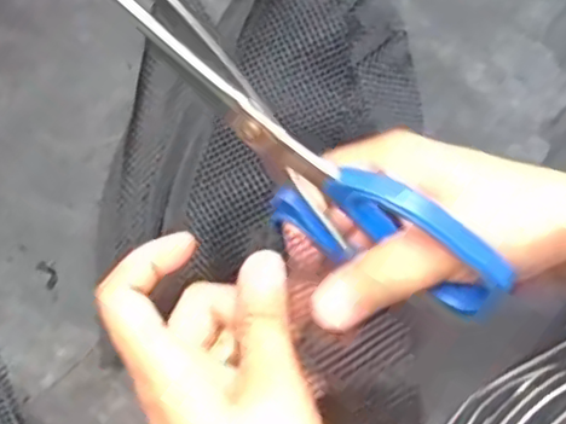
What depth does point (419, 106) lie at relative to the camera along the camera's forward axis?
0.424 m

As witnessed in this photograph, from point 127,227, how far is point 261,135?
0.133m

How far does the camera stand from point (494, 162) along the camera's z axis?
304 mm

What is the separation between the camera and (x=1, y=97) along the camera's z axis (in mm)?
418

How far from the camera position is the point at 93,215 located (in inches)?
15.70

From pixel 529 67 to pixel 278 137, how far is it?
0.211 meters

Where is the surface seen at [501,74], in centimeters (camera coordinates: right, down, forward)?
(12.0, -7.6, 43.2)

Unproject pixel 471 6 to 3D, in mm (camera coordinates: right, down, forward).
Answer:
(106, -117, 444)

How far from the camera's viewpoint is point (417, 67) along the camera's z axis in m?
0.433

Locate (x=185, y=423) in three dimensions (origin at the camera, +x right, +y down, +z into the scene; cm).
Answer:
(-3.4, 7.3, 26.0)

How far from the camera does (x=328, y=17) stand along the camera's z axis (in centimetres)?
42.8

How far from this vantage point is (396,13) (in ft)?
1.438

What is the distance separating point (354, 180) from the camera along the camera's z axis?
280mm

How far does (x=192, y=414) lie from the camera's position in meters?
0.260

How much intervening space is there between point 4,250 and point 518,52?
300mm

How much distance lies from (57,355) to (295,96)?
0.598ft
